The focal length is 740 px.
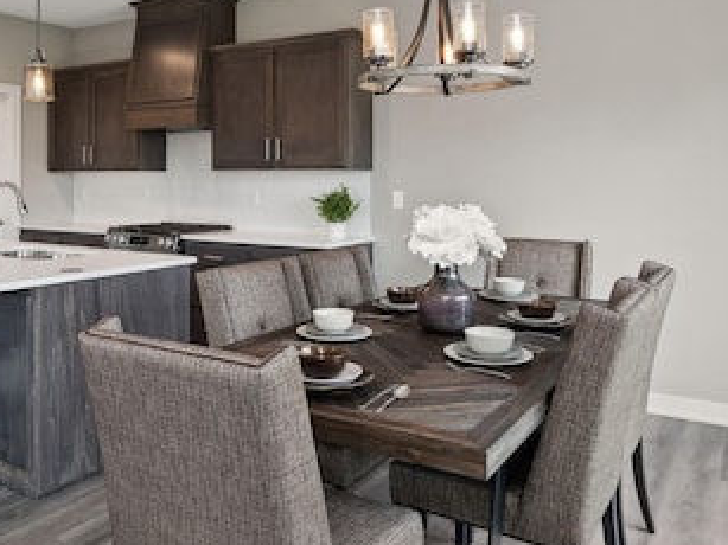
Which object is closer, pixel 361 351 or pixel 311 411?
pixel 311 411

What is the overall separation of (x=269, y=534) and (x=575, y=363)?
0.84 m

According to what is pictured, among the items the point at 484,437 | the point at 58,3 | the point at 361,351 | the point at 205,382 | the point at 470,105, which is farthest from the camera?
the point at 58,3

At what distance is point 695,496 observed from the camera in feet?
10.4

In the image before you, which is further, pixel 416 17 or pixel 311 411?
pixel 416 17

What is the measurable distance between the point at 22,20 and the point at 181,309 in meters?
3.81

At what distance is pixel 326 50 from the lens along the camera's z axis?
4.61 meters

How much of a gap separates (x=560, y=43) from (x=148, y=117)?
9.69 ft

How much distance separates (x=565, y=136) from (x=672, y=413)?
5.14 feet

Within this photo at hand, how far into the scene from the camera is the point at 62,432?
298cm

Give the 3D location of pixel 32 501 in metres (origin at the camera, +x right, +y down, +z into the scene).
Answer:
(-1.30, 0.89, 2.89)

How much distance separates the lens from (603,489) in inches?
79.6

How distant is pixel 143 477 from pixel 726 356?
3365 millimetres

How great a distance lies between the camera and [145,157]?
569cm

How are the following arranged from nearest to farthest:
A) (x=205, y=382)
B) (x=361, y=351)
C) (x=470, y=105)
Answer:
(x=205, y=382) → (x=361, y=351) → (x=470, y=105)

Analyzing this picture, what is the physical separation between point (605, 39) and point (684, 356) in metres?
1.73

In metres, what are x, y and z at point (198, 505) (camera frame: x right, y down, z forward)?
(-0.31, 0.43, 1.40)

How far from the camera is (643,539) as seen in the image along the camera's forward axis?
2.79m

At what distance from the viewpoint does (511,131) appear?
14.3ft

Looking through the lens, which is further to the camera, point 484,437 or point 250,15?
point 250,15

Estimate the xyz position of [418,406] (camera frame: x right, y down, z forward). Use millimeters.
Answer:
(115, 293, 1716)

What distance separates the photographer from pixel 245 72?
16.2 feet

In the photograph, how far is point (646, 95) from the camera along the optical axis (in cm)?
399
